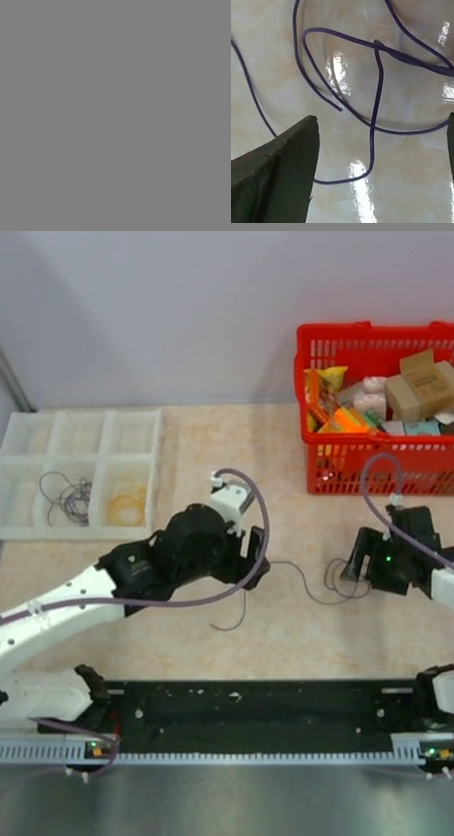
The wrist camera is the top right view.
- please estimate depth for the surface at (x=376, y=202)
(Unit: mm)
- About 215mm.
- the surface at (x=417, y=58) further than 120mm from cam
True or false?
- True.
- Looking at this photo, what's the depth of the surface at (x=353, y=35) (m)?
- About 0.166m.
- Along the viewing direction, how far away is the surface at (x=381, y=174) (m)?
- About 0.202m.
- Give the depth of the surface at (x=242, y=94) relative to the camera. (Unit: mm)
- About 222mm.
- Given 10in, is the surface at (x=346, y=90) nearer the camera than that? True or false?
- True.
